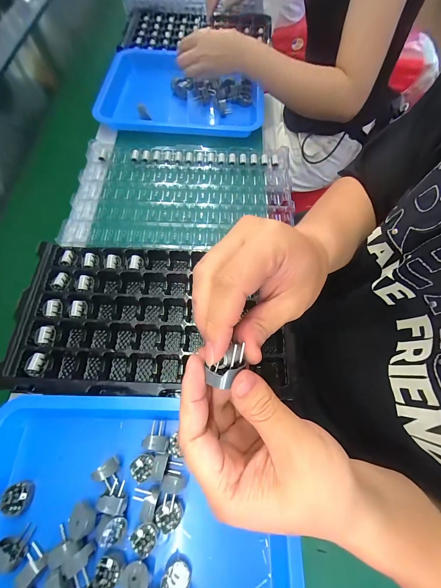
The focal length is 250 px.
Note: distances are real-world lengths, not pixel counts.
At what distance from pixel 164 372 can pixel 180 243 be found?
0.636 feet

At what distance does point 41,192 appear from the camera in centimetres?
154.4

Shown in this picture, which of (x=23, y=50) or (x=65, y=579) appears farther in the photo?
(x=23, y=50)

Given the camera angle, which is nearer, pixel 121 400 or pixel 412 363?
pixel 412 363

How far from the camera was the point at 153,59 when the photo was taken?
0.587m

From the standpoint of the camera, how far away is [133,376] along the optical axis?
0.331m

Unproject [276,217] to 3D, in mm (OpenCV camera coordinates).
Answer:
(97, -131, 436)

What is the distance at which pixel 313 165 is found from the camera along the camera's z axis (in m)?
0.710

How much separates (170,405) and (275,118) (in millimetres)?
876

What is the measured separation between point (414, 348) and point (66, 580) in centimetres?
38.7

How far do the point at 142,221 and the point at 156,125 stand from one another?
0.218m

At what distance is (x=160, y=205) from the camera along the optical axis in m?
0.425

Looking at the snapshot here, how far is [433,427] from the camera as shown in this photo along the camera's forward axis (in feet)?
0.665

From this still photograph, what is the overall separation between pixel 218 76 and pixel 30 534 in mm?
772

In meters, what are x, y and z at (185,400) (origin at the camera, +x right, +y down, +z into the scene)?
(-0.020, 0.063, 0.151)

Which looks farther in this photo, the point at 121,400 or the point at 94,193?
the point at 94,193

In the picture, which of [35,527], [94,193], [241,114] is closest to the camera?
[35,527]

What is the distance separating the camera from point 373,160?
30.6 centimetres

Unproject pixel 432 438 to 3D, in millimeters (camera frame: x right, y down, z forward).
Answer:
(172, 117, 205)

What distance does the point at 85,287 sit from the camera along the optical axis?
1.175 feet

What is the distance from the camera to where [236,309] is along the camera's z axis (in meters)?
0.147

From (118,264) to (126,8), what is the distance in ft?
2.734

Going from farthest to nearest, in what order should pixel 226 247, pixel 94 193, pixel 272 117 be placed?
1. pixel 272 117
2. pixel 94 193
3. pixel 226 247
